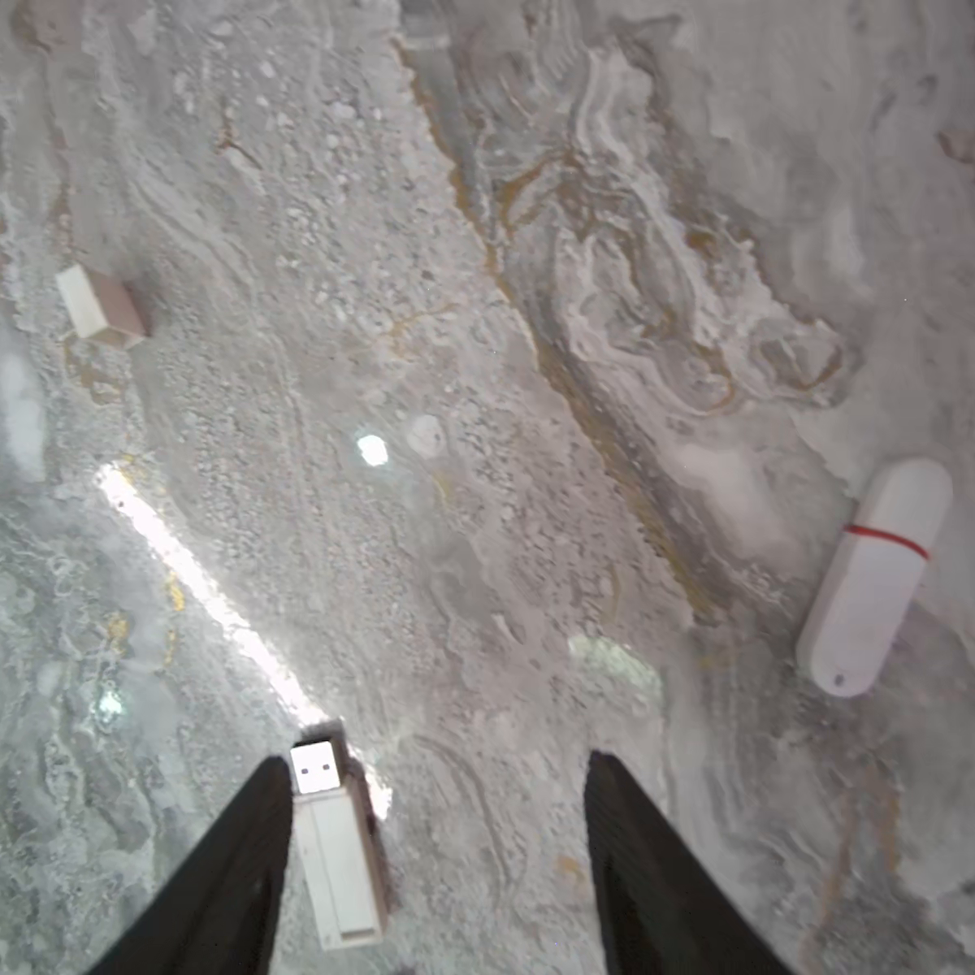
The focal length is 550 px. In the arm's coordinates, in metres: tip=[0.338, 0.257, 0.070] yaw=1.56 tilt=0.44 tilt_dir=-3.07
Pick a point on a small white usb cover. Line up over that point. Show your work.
Small white usb cover: pixel (884, 546)
Spot straight below the gripper: (443, 669)
Offset right in the image: about 0.109 m
Offset up in the image: about 0.036 m
Image right, in the arm's axes = (cos(yaw), sin(yaw)) = (cos(1.56), sin(1.56)) = (0.011, 1.000)
Image up, in the arm's axes = (-sin(yaw), cos(yaw)) = (-1.000, 0.011)
Move = offset right * image right + offset up * image up = 0.109 * (0.011, 1.000) + 0.036 * (-1.000, 0.011) = (-0.035, 0.109) m
Goal = tip + move = (0.338, 0.257) + (-0.035, 0.109) = (0.303, 0.366) m
Length of the move = sqrt((-0.035)^2 + 0.109^2) = 0.114 m
Already lined up (within 0.02 m)? 0.114 >= 0.02, so no
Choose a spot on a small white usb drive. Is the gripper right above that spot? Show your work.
Small white usb drive: pixel (337, 855)
Spot straight below the gripper: (443, 669)
Offset right in the image: about -0.029 m
Offset up in the image: about -0.046 m
Image right, in the arm's axes = (cos(yaw), sin(yaw)) = (cos(1.56), sin(1.56)) = (0.011, 1.000)
Image up, in the arm's axes = (-sin(yaw), cos(yaw)) = (-1.000, 0.011)
Move = offset right * image right + offset up * image up = -0.029 * (0.011, 1.000) + (-0.046) * (-1.000, 0.011) = (0.046, -0.030) m
Goal = tip + move = (0.338, 0.257) + (0.046, -0.030) = (0.384, 0.227) m
Length of the move = sqrt(0.046^2 + (-0.030)^2) = 0.055 m
Lined up (within 0.02 m)? 0.055 >= 0.02, so no
